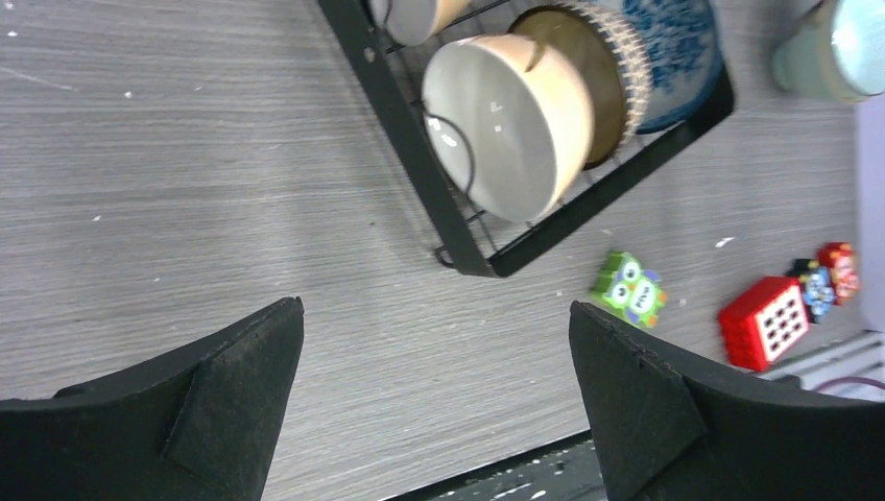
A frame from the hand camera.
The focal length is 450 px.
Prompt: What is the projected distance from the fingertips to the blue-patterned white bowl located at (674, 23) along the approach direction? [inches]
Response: 9.8

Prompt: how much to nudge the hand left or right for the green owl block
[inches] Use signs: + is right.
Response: 6.6

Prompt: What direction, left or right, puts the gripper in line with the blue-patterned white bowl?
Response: right

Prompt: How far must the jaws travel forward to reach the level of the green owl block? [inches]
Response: 5.8

